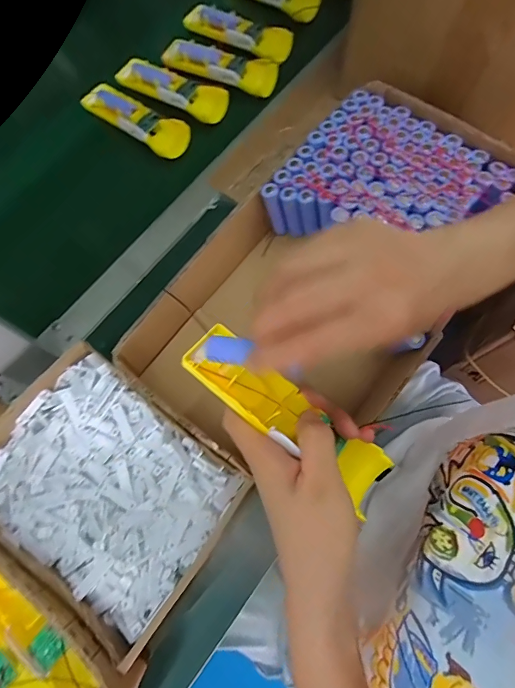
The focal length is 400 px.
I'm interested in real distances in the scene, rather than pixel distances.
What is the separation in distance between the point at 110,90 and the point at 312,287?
504 mm

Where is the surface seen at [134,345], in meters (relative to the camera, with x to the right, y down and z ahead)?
(-0.116, 0.002, 0.377)

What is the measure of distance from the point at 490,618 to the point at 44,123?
2.373 ft

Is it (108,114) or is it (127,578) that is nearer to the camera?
(127,578)

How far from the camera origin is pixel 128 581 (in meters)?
0.317

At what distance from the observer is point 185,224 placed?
0.501 meters

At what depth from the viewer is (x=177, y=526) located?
1.098 ft

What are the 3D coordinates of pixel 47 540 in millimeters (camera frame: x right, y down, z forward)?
(-178, 166, 339)

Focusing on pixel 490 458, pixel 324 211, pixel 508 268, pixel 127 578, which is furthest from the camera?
pixel 324 211

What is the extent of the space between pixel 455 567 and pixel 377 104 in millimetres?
446

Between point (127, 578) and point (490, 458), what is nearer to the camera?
point (490, 458)

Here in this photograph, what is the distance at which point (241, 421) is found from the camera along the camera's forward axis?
10.99 inches

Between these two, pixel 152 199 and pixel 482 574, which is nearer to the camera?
pixel 482 574

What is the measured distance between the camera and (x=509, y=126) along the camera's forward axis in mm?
462

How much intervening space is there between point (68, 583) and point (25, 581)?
35 mm

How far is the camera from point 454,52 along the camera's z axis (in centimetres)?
41.9

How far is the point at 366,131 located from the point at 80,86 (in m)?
0.440

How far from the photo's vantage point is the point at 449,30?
40.3 cm

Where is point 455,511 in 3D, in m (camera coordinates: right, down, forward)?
(0.115, 0.097, 0.233)

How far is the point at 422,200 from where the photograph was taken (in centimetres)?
40.3

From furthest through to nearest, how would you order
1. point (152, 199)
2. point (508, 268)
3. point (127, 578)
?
point (152, 199)
point (127, 578)
point (508, 268)

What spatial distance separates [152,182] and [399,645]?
608 mm

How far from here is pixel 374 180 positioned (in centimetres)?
41.3
